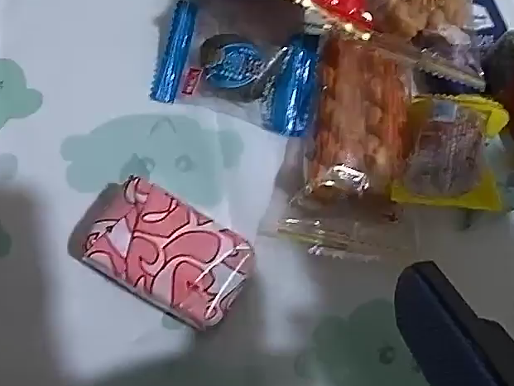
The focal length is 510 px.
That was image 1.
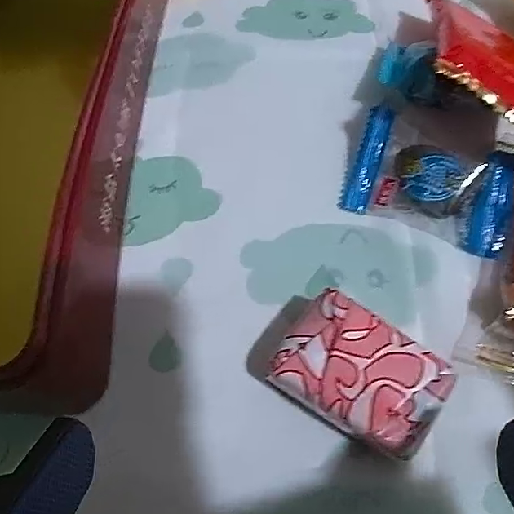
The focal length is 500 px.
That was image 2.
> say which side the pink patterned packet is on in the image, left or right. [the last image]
right
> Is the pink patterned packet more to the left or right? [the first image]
left
